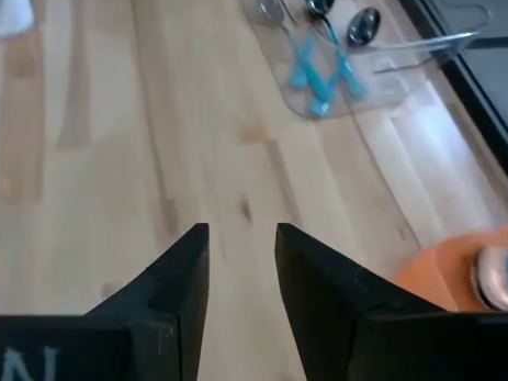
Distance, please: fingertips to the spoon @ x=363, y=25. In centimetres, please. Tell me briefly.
The spoon @ x=363, y=25 is 40.3 centimetres away.
